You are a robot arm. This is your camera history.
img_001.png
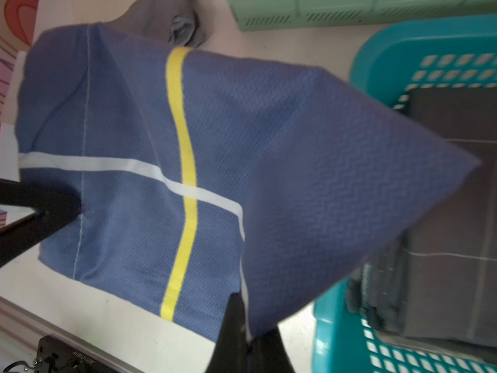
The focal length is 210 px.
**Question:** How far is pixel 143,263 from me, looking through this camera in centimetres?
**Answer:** 15.2

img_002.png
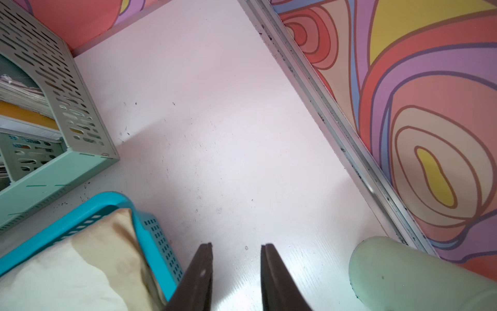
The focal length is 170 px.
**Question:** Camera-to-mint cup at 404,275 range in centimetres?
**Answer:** 20.3

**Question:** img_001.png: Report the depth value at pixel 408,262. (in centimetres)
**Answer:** 16.9

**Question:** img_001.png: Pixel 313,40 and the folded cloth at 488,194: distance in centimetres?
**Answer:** 23.7

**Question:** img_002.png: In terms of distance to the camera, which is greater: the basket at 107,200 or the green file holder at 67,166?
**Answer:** green file holder

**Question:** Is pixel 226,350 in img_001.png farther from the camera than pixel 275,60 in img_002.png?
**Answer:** no

